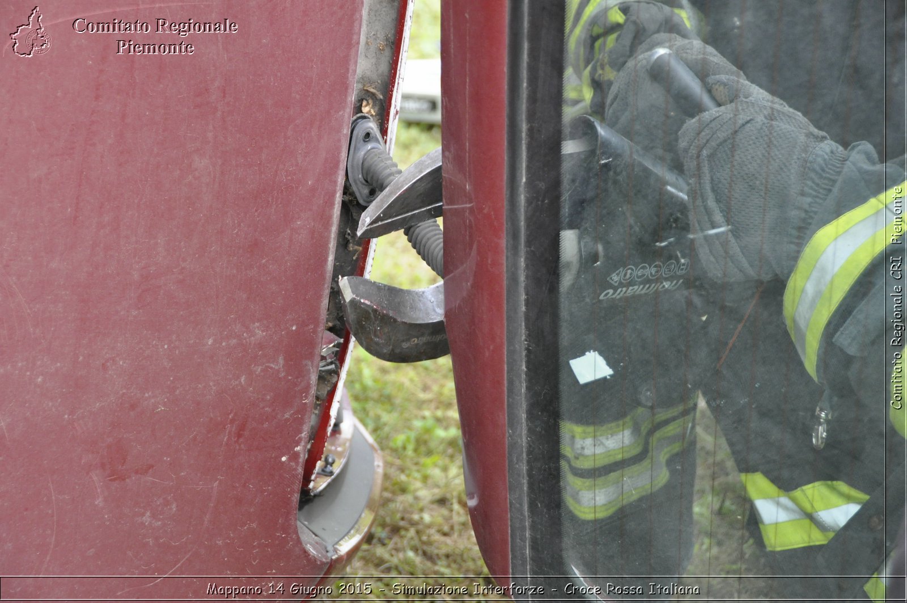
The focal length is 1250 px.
(1) Find the real distance, not the image one, between the firefighter glove at [753, 181] and the silver reflective band at [832, 269]. Report lengths in mm. Roughly is fine. Number only.
Solution: 86
(2) So how far is the yellow reflective stripe at [840, 293] from the metal clip on jacket at [822, 421]? Report lengths in mm. Roughly is fine. Number only.
Solution: 100
(3) What is the distance between the camera and the silver reflective band at [832, 269]? Report lengths in mm. Roughly is fine. Number only.
Solution: 922
